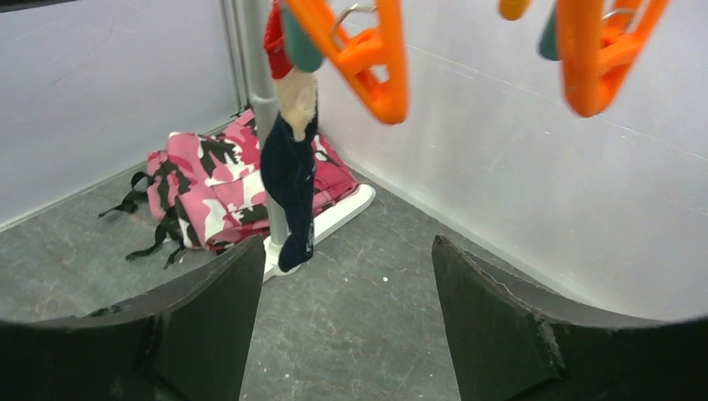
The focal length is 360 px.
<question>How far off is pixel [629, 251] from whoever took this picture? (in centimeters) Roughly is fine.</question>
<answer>about 45 cm</answer>
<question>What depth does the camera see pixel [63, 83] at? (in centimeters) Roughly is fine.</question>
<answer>about 56 cm</answer>
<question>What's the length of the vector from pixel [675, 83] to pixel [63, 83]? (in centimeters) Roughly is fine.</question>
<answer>about 80 cm</answer>
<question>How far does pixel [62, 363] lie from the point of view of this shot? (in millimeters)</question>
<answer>about 49 mm</answer>
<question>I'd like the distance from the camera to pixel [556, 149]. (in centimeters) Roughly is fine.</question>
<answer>about 45 cm</answer>
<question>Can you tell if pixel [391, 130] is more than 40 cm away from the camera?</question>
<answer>yes</answer>
